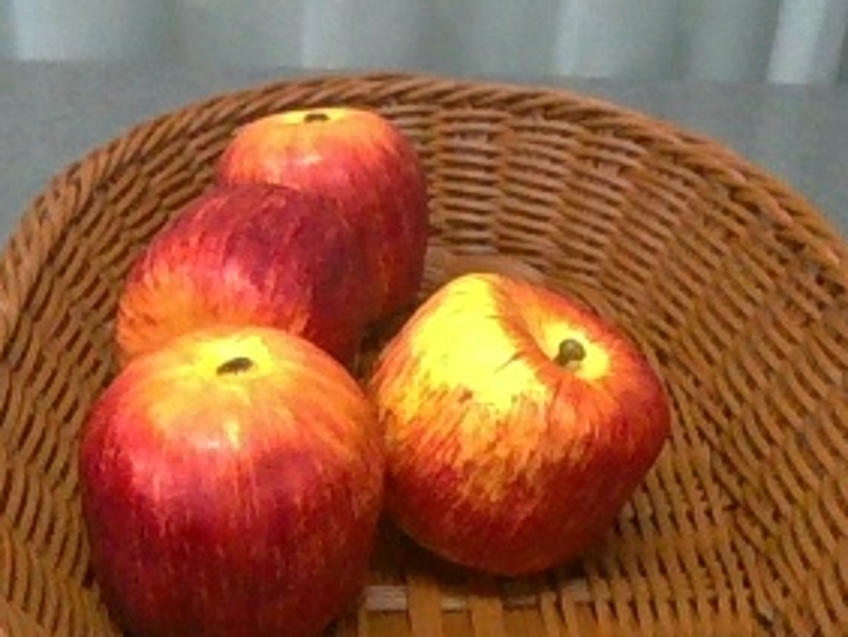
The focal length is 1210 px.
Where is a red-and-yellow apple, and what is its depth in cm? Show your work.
Position in the image: (233, 455)
Edge pixels: (85, 505), (380, 489)
Apparent size = √((380 − 85)² + (505 − 489)²) = 295 px
True size ≈ 6.1 cm
Distance from the camera = focal length × true size ÷ apparent size = 1210 × 6.1 ÷ 295 = 25.0 cm
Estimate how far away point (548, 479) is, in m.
0.26
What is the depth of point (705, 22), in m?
0.67
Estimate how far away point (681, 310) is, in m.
0.38
